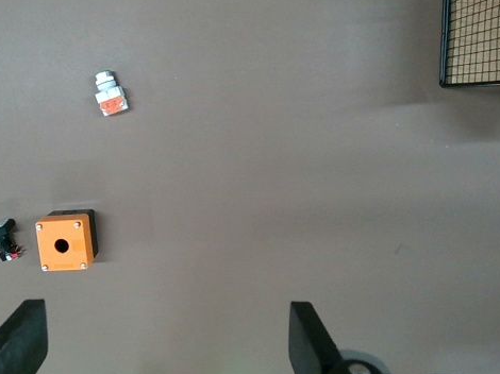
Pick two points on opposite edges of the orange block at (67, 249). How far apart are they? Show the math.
Actual span ≈ 8.9 cm
Edges: (64, 211), (69, 270)
Apparent span = sqrt((69 - 64)^2 + (270 - 211)^2) = 59 px
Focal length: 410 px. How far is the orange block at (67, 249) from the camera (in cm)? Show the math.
Depth = focal length * actual span / apparent span = 410 * 8.9 / 59 = 61.8 cm
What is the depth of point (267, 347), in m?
0.693
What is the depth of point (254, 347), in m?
0.694
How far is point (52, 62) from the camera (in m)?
0.625
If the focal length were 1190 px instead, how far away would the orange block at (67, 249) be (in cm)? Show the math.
Depth = focal length * actual span / apparent span = 1190 * 8.9 / 59 = 179.5 cm
